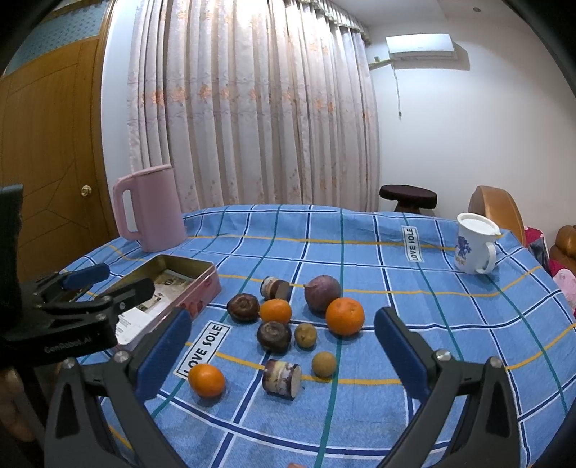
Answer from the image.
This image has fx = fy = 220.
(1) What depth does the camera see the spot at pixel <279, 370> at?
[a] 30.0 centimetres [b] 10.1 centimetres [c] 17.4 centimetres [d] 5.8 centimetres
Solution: c
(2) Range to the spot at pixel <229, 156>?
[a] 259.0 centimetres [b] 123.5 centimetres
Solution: b
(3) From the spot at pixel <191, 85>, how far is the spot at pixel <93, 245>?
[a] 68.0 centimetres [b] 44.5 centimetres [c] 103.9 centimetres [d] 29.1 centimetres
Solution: c
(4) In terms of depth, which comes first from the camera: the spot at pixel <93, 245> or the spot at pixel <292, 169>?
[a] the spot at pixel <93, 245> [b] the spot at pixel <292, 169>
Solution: a
